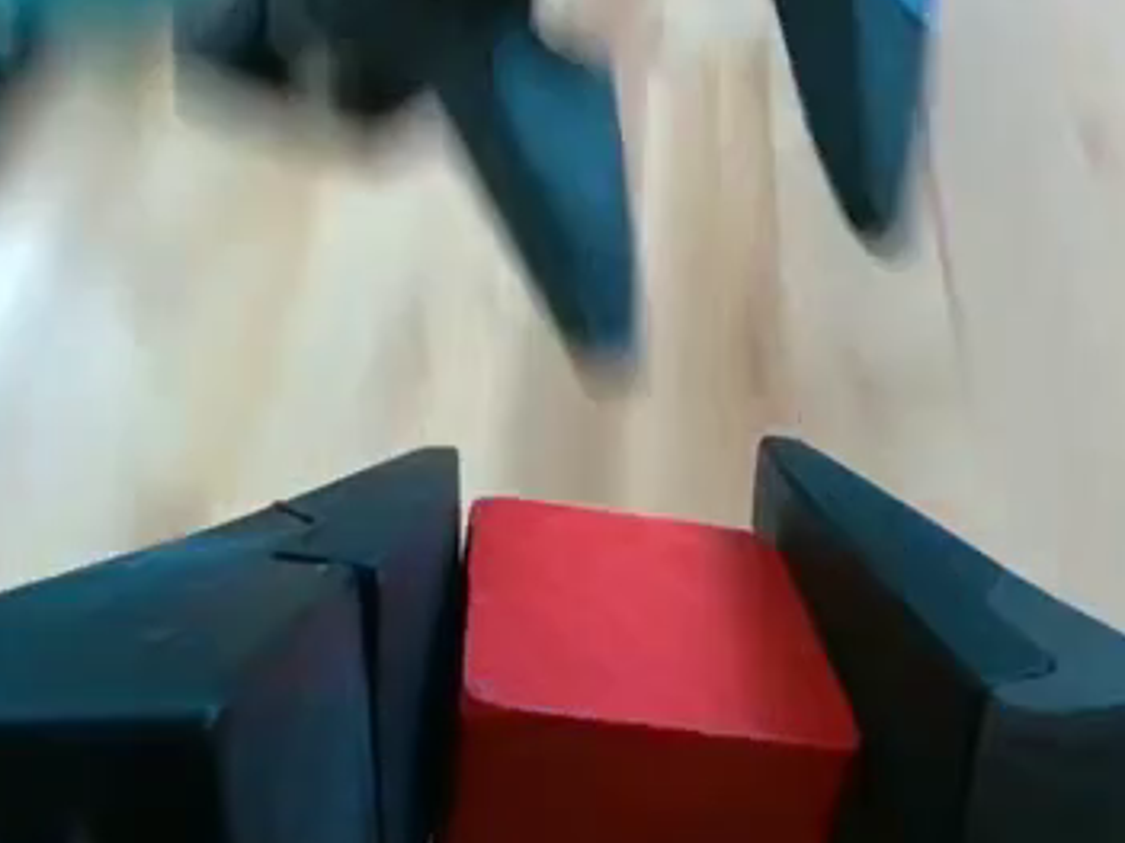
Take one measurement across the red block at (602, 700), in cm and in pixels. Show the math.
True size ≈ 2.9 cm
Edges: (461, 689), (851, 721)
Size in pixels = √((851 - 461)² + (721 - 689)²) = 391 px
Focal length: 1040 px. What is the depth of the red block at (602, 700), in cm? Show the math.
Depth = focal length × true size / size in pixels = 1040 × 2.9 / 391 = 7.7 cm
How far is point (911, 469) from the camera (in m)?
0.258
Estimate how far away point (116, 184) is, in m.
0.494
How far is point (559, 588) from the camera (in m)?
0.088
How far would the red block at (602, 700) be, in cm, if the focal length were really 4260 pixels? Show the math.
Depth = focal length × true size / size in pixels = 4260 × 2.9 / 391 = 31.6 cm
